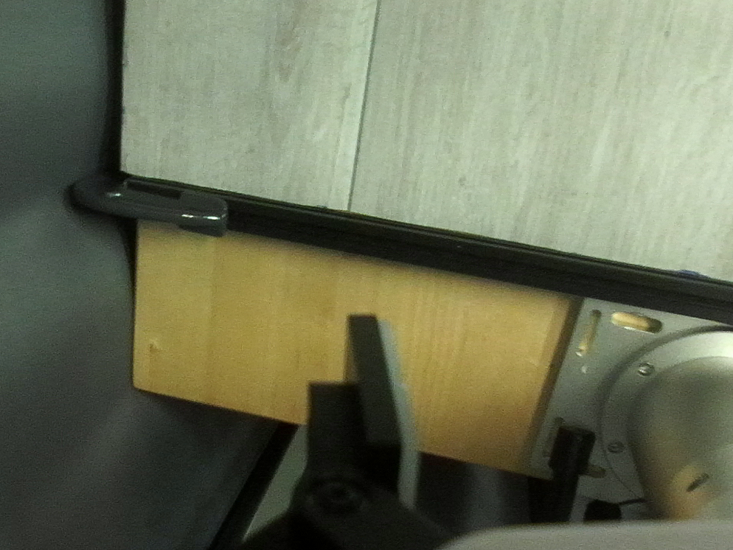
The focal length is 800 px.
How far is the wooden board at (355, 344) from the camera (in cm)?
54.8
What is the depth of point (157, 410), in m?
0.633
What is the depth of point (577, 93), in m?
0.450
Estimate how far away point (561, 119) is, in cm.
45.6
